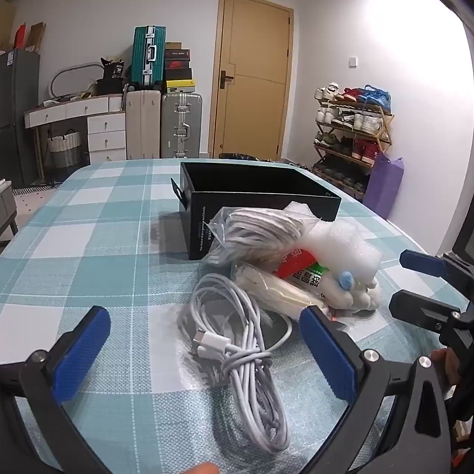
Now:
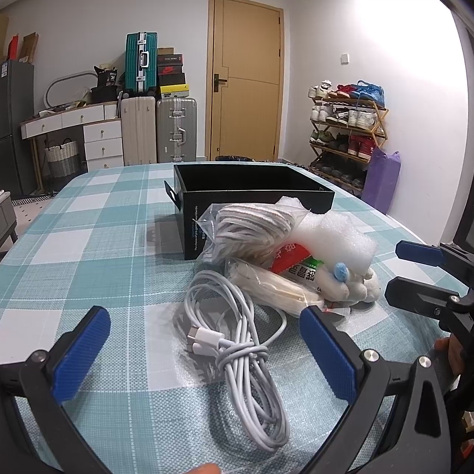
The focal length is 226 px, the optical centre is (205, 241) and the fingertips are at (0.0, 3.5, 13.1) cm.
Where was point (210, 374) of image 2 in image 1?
[214, 378]
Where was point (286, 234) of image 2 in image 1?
[295, 240]
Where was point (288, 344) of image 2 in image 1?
[291, 348]
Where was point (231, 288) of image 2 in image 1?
[238, 293]
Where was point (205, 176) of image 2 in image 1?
[213, 176]
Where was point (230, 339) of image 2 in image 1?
[236, 344]
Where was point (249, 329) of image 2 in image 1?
[255, 335]
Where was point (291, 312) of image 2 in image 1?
[296, 319]
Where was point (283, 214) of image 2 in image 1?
[294, 221]
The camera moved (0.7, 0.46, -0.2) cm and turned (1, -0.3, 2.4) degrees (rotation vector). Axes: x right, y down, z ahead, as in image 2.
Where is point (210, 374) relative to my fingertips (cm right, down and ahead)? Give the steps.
Same point in image 1: (214, 378)
Lens distortion: too large to triangulate
Depth by eye: about 12.8 cm
Right of the camera: about 0.3 cm
Down from the camera: about 8.6 cm
From the fingertips = (right, down, depth) - fingertips = (0.3, 8.6, 12.8) - (0.0, 3.5, 13.1) = (0.3, 5.1, -0.3) cm
Between the fingers? no
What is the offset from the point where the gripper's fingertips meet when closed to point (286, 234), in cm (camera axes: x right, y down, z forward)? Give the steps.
Same point in image 1: (295, 240)
Lens distortion: too large to triangulate
Depth by eye: about 14.3 cm
Right of the camera: about 5.3 cm
Down from the camera: about -0.5 cm
From the fingertips = (right, down, depth) - fingertips = (5.3, -0.5, 14.3) - (0.0, 3.5, 13.1) = (5.3, -4.0, 1.2) cm
Between the fingers? no
